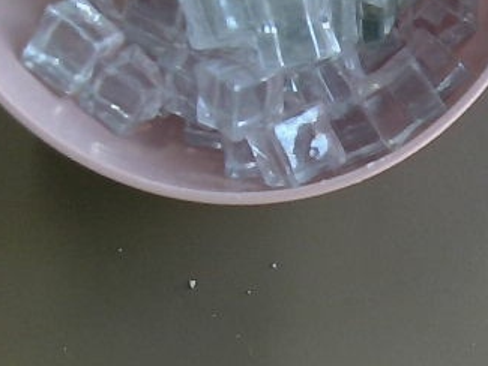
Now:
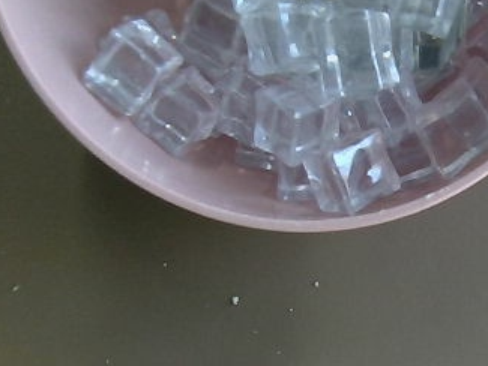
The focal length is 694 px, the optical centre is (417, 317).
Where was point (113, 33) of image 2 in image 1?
[49, 10]
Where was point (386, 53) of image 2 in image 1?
[325, 24]
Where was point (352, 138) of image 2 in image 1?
[295, 111]
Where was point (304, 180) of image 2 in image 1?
[251, 157]
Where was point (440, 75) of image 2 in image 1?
[386, 49]
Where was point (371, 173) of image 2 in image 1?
[315, 145]
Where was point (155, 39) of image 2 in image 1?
[96, 17]
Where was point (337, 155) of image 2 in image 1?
[278, 127]
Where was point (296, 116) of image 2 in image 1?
[236, 88]
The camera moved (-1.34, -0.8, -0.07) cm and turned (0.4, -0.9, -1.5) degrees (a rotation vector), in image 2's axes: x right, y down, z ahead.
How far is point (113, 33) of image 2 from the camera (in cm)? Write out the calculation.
Match in image 1: (49, 10)
Lens distortion: small
Without the rotation = (49, 10) rotated by (-0.4, 0.9, 1.5) degrees = (72, 9)
Disparity in x = 72 - 113 = -41 px
Pixels from centre = 72 - 417 = -345 px
Depth = (focal length × move right - pixels from centre × move ahead) / disparity = (694 × (-1.34) - (-345) × (-0.07)) / (-41) = (-929.96 - 24.15) / (-41) = -954.11 / (-41) = 23.3 cm
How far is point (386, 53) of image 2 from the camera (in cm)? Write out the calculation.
Match in image 1: (325, 24)
Lens distortion: small
Without the rotation = (325, 24) rotated by (-0.4, 0.9, 1.5) degrees = (344, 28)
Disparity in x = 344 - 386 = -42 px
Pixels from centre = 344 - 417 = -73 px
Depth = (focal length × move right - pixels from centre × move ahead) / disparity = (694 × (-1.34) - (-73) × (-0.07)) / (-42) = (-929.96 - 5.11) / (-42) = -935.07 / (-42) = 22.3 cm
